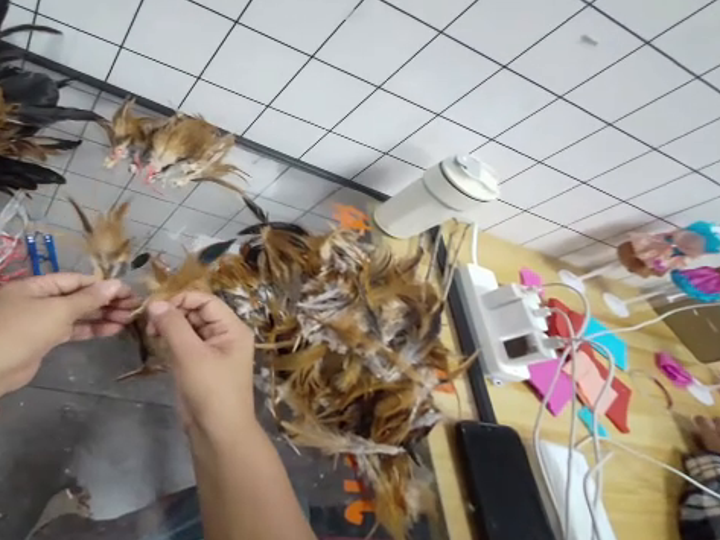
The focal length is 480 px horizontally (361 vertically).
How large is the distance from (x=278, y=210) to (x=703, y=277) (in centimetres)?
72.9

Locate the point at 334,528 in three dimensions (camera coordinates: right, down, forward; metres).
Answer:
(-0.025, 0.267, 0.415)

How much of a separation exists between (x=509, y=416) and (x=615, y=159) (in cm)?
49.7

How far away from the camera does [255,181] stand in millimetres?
729

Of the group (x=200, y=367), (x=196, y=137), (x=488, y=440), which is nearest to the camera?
(x=200, y=367)

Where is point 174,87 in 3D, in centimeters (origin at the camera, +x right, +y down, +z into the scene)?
(-22.7, -30.2, 53.8)

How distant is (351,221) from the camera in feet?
2.21

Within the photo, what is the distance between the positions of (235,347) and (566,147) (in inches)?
24.72

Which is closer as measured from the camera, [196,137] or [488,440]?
[196,137]

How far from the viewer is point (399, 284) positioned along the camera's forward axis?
1.552ft

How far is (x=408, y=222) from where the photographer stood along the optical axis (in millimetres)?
705

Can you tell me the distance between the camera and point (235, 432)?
305 millimetres

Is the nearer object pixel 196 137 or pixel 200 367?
pixel 200 367

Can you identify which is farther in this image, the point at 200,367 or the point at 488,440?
the point at 488,440

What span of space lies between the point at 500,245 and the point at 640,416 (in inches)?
15.42

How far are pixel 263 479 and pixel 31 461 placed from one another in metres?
0.90

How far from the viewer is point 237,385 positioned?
1.029ft

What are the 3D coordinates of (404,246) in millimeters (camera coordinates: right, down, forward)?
(59, -47, 735)

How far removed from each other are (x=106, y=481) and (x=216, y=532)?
0.83 meters

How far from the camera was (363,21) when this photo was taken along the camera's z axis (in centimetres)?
50.0

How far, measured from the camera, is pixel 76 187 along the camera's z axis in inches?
28.05

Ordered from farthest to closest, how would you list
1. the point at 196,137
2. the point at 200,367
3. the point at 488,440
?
1. the point at 488,440
2. the point at 196,137
3. the point at 200,367

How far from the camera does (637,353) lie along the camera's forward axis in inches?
39.09
